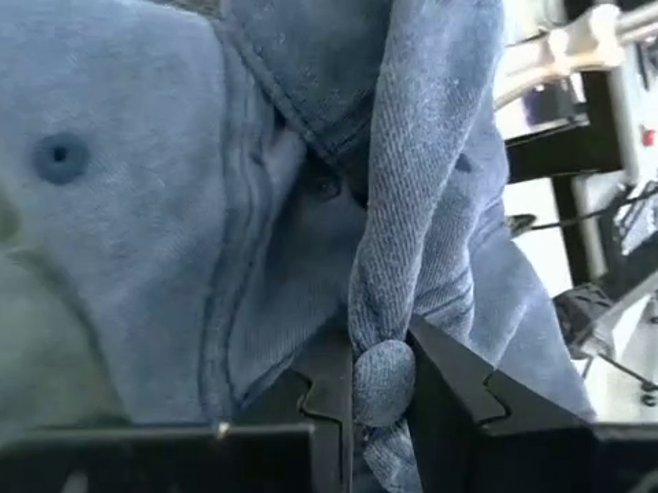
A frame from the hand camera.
Please report the distance between the lens and point (590, 314). [m]
0.482 m.

What depth does the camera see point (610, 297) at (m)?
0.486 m.

Taking depth into account, what's the distance between point (610, 297) and point (358, 325) (m)?
0.500 m.

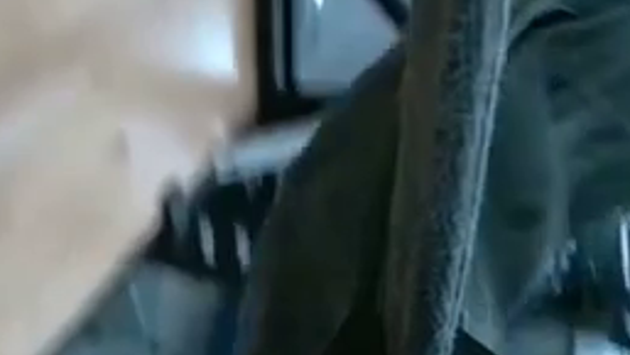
Please report the distance between the lens and point (55, 72). [m]
0.463 m.

What depth does the camera see point (60, 150) at (m)?
0.480 m.

Taking depth into account, what's the distance between point (471, 67) and point (99, 287) (m)?
0.509 m.

